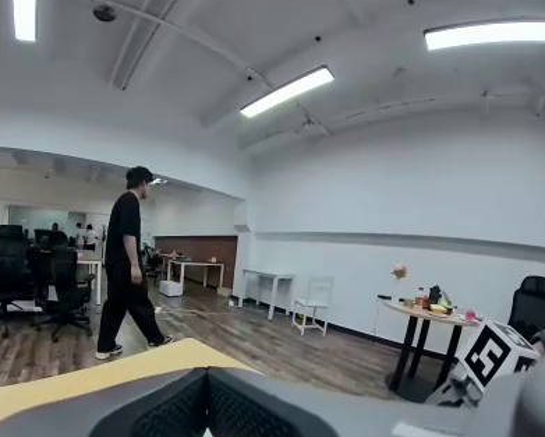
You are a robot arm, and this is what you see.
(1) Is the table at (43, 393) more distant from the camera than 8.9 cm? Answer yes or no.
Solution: yes
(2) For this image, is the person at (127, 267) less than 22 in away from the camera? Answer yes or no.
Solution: no
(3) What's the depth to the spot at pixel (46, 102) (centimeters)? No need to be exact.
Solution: It's about 171 cm away.
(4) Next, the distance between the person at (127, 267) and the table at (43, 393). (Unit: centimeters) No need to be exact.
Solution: Around 137 cm.
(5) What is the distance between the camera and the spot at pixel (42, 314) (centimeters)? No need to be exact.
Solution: It's roughly 137 cm from the lens.
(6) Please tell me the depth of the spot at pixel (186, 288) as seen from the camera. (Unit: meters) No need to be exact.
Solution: About 4.80 m from the camera.
